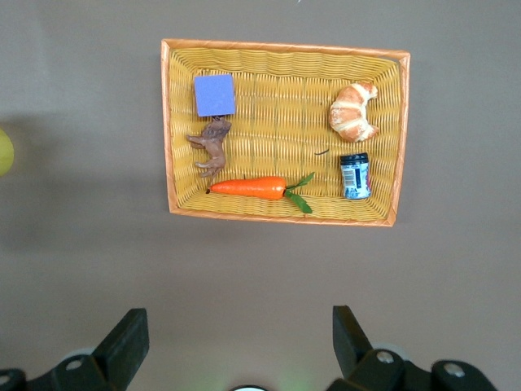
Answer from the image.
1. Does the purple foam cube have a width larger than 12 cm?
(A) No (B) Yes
(A)
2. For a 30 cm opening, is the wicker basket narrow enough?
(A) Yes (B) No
(B)
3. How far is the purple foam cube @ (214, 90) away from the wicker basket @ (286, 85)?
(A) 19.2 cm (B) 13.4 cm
(B)
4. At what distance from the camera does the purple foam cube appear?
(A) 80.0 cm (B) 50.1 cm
(B)
